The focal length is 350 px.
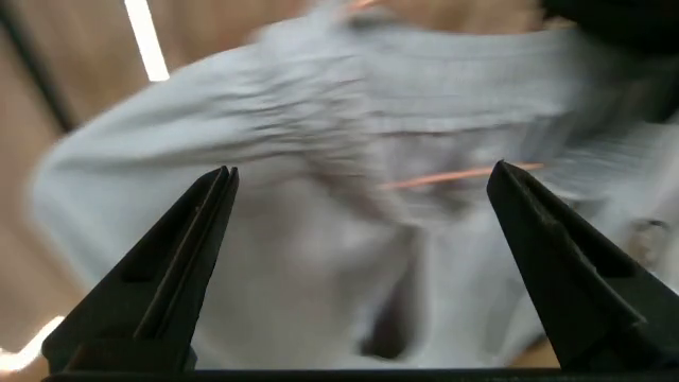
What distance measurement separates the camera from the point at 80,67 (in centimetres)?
60.2

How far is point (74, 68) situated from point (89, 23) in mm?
87

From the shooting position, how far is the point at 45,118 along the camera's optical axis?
62.7 cm

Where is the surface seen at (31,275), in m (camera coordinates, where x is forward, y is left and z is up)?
(0.833, 0.746, -0.208)

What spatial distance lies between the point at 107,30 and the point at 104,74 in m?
0.08

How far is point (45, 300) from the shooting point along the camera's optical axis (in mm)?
899

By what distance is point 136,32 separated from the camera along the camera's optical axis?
59.6cm

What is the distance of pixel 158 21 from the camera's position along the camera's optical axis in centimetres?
59.6

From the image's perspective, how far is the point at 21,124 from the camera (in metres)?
0.62

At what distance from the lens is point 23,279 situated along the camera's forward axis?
833 mm

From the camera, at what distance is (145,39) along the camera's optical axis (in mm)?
607

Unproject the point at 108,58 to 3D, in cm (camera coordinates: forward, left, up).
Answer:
(60.7, 40.5, 23.5)

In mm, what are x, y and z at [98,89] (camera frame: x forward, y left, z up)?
(634, 442, 188)

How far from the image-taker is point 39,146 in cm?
65.5
